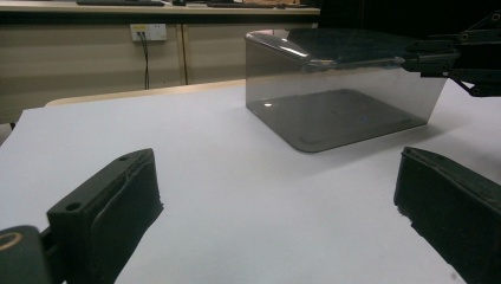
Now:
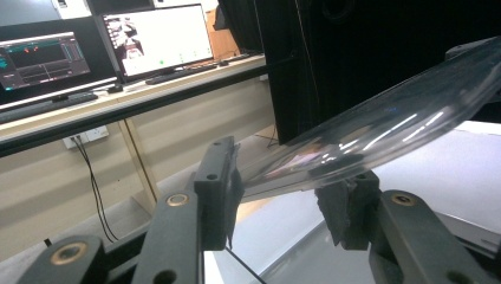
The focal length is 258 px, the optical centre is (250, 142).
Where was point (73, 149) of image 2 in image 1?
[137, 43]
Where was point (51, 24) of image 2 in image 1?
out of view
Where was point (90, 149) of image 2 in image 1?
[150, 48]
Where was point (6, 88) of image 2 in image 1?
out of view
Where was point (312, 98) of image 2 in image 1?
hidden
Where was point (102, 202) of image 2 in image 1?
hidden
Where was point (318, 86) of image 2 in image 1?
hidden
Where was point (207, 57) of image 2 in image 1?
out of view
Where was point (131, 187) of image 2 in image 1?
hidden
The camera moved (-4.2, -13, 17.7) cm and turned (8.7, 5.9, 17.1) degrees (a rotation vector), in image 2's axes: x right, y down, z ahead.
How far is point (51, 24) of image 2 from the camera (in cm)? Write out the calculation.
Same point in image 1: out of view, so can't triangulate
Depth by eye: about 125.3 cm
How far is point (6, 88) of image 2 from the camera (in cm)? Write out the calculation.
Same point in image 1: out of view, so can't triangulate
Depth by eye: about 120.6 cm
